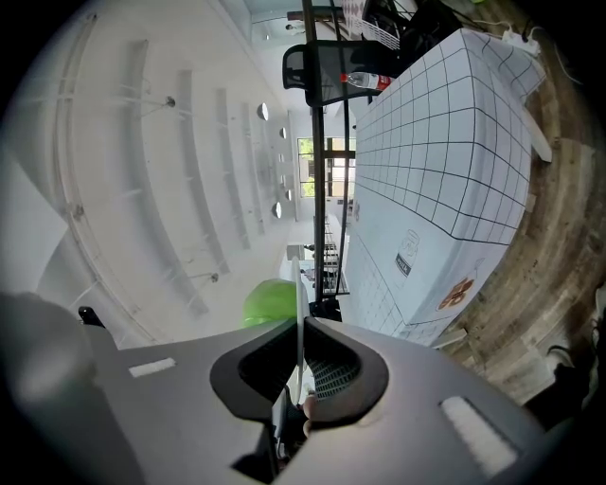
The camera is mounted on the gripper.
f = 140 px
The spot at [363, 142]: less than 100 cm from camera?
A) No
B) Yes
B) Yes
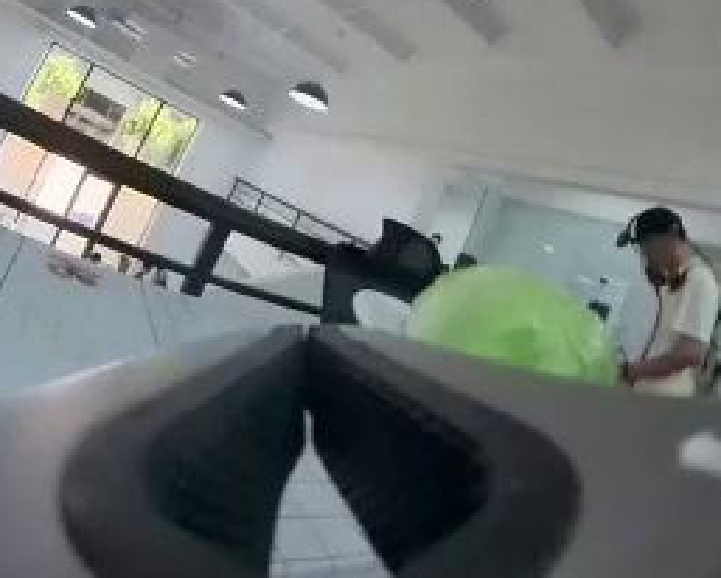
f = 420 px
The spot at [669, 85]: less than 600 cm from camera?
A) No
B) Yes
B) Yes
